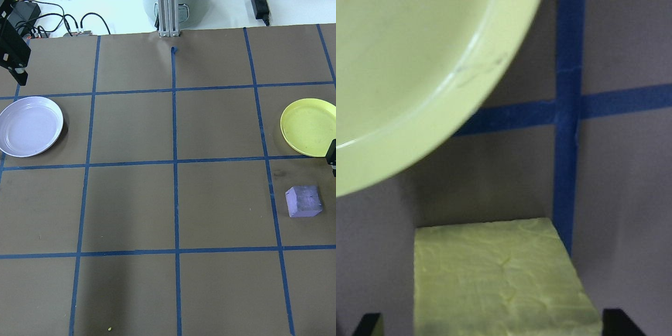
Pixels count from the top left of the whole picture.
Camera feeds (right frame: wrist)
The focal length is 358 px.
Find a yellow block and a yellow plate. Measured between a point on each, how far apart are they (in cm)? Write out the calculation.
Yellow block: at (501, 302), depth ≈ 12.3 cm
Yellow plate: at (353, 101), depth ≈ 12.7 cm
Offset in the image plane ≈ 8.7 cm
Depth offset = 12.7 − 12.3 = 0.4 cm
Straight-line distance = √(offset in the image plane² + depth offset²) = √(8.7² + 0.4²) = 8.7 cm
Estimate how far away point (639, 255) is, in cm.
18.6
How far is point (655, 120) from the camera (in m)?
0.150
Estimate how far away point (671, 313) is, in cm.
21.2
